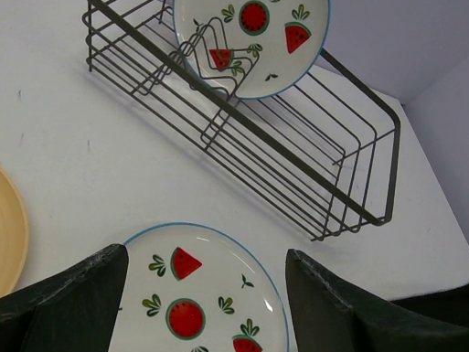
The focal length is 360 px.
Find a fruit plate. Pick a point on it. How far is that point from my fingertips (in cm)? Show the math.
Where the fingertips would meet: pixel (203, 255), depth ≈ 14.9 cm
Fruit plate: pixel (278, 28), depth ≈ 46.7 cm
Ahead = object depth - fingertip depth = 46.7 - 14.9 = 31.8 cm
Right of the fingertips ≈ 8.4 cm
Down from the fingertips ≈ -26.1 cm
Straight-line distance = √(ahead² + right² + down²) = √(31.8² + 8.4² + (-26.1)²) = 42.0 cm
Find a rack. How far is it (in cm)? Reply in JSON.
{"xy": [311, 176], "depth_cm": 38.5}
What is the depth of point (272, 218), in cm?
47.1
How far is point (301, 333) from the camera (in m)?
0.120
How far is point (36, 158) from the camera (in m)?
0.346
